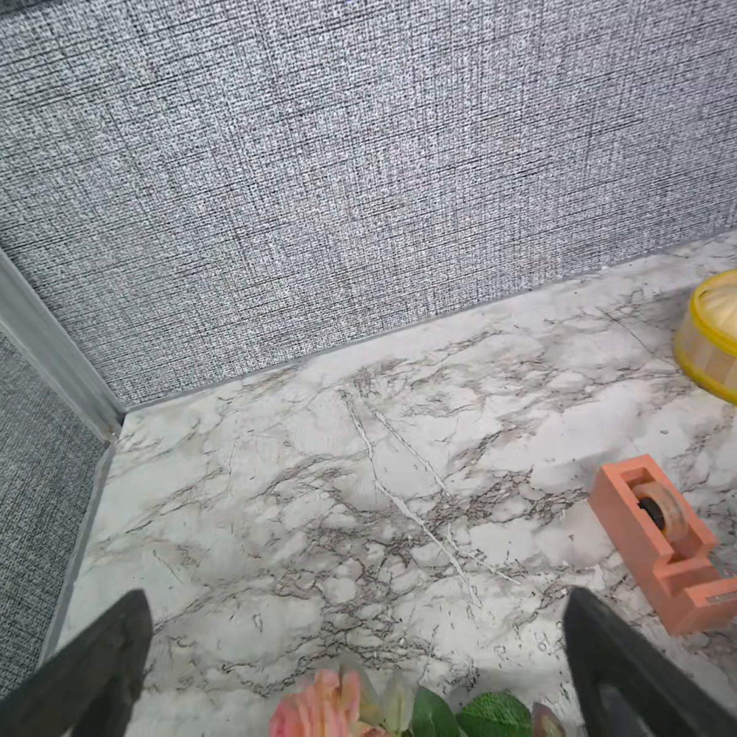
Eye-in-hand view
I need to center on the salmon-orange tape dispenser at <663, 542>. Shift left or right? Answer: right
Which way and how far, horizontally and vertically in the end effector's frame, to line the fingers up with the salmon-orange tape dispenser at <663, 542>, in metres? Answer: Shift 0.231 m to the right and 0.150 m down.
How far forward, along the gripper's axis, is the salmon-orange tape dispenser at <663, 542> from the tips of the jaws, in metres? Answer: 0.155 m more.
